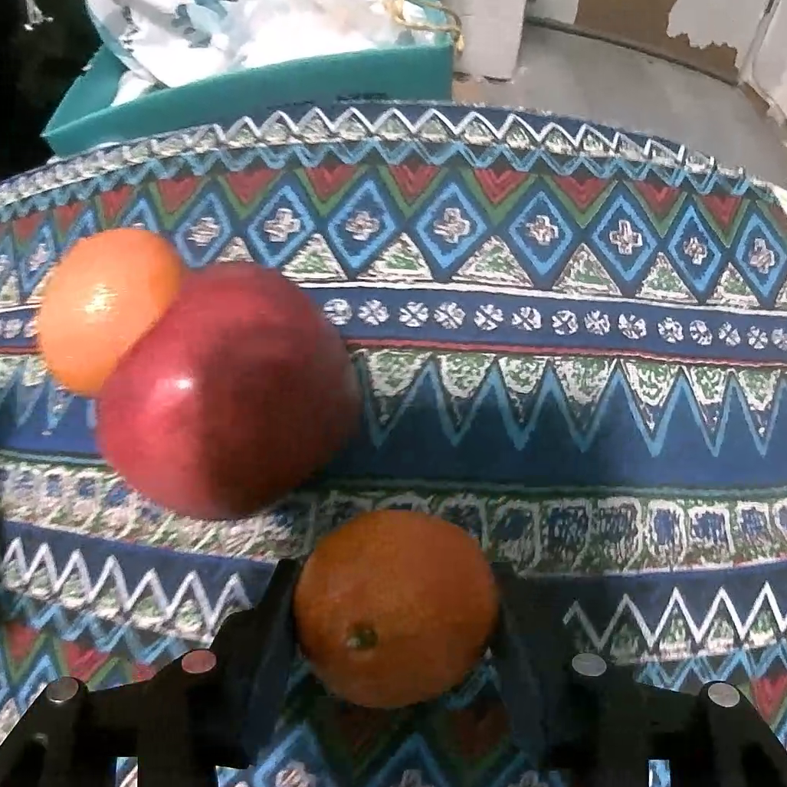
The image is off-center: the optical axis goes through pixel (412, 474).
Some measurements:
Give me the signed offset of the red apple from the camera along each of the axes x right, y down, z forward, in m.
Answer: -0.034, -0.013, 0.098
